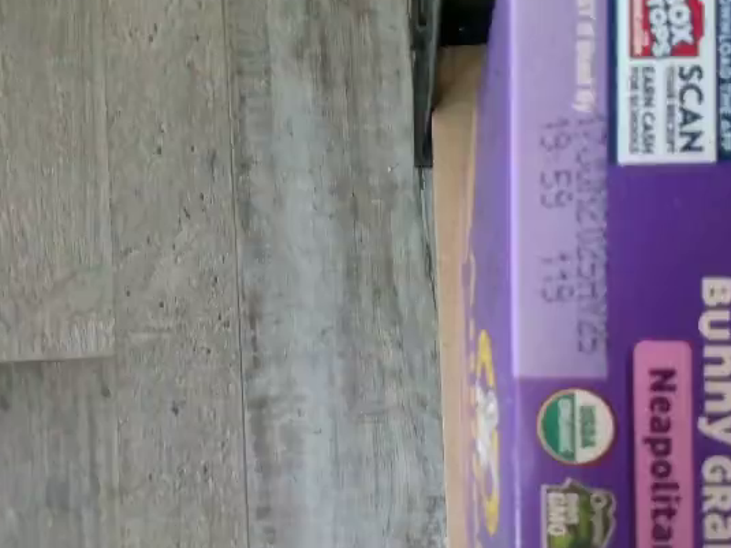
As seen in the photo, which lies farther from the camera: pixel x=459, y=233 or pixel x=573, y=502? pixel x=459, y=233
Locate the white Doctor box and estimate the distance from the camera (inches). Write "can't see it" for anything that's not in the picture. can't see it
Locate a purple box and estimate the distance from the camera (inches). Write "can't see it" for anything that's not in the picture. x=641, y=299, 4 in
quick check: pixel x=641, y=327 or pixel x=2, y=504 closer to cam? pixel x=641, y=327
